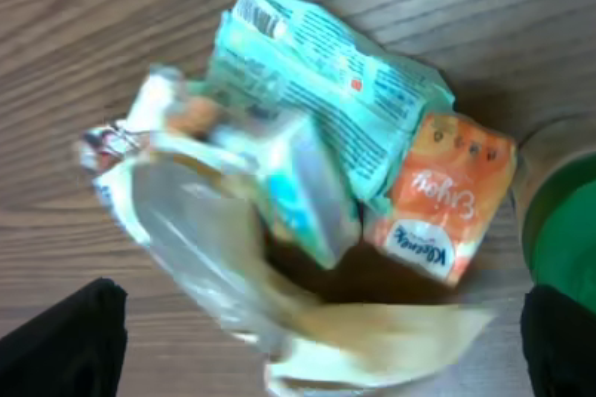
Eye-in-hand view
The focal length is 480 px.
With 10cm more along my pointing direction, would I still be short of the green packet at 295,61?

Yes.

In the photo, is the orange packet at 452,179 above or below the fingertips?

Above.

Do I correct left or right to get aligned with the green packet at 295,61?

left

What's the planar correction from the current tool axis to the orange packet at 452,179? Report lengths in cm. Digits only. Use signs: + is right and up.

[5.2, -3.8]

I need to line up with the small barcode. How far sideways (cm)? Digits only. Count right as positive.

-4.0

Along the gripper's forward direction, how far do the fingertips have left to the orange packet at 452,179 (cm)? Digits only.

11.6

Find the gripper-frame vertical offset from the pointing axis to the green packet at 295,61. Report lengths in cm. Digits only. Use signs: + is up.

0.6

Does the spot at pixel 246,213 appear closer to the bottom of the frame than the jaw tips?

No.

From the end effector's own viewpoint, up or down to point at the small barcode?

up

